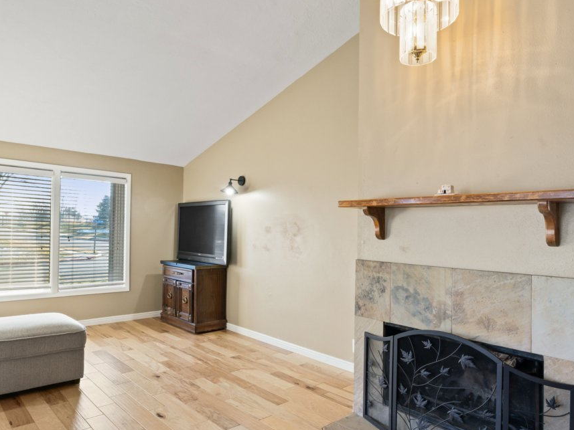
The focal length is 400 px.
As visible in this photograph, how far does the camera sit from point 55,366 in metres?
2.95

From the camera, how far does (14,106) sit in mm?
3698

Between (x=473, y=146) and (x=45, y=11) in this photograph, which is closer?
(x=473, y=146)

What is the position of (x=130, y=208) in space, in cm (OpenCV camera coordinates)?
(-203, -8, 518)

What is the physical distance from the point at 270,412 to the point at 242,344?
62.4 inches

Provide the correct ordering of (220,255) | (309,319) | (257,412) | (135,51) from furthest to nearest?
(220,255), (309,319), (135,51), (257,412)

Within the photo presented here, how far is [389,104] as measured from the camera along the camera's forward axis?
258 centimetres

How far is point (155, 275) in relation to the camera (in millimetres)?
5429

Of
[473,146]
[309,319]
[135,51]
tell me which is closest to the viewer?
[473,146]

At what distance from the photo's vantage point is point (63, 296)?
15.2 ft

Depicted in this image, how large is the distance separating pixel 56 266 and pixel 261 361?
2739mm

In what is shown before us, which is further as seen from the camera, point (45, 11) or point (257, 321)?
point (257, 321)

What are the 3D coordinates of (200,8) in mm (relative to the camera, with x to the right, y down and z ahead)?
(-633, -1503, 2953)

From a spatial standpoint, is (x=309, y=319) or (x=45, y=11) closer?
(x=45, y=11)

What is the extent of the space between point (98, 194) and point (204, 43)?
2.63m

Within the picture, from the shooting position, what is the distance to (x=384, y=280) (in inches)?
98.3

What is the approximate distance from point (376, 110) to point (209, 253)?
2.95 metres

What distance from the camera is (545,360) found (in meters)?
1.85

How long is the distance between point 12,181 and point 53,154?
0.52 m

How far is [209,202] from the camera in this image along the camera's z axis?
4934 mm

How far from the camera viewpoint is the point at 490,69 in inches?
84.4

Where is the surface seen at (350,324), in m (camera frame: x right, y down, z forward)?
(0.55, 0.95, 3.49)

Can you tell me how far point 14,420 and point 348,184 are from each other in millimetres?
2922
